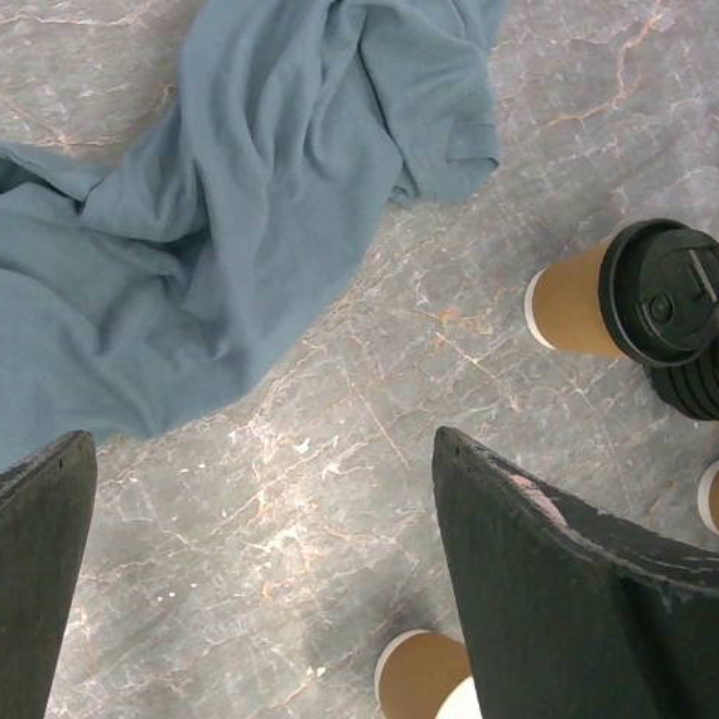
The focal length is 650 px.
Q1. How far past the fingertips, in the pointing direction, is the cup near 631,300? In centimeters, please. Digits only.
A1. 17.7

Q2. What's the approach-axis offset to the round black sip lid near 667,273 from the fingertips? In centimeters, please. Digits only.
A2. 19.1

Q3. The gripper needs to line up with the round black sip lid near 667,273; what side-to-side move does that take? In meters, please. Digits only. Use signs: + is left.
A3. -0.232

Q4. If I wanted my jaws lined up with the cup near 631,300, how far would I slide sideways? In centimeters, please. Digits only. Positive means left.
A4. -20.9

